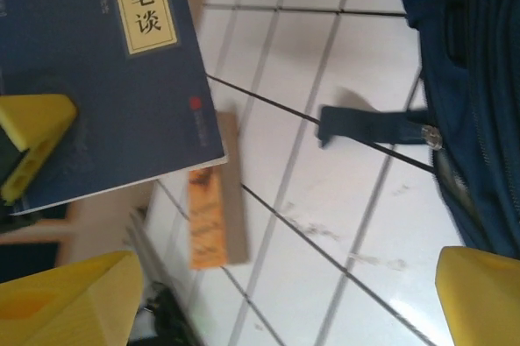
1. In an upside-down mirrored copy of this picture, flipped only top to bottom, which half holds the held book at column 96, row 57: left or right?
left
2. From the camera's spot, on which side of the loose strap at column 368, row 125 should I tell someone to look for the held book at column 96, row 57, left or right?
left
